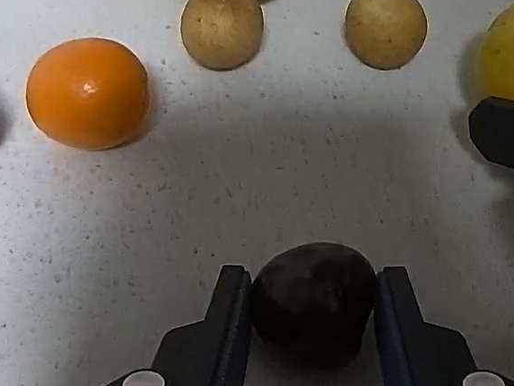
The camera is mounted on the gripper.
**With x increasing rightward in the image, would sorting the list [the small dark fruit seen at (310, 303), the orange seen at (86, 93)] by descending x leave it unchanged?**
Yes

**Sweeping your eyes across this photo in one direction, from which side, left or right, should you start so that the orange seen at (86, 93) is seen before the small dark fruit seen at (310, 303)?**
Left

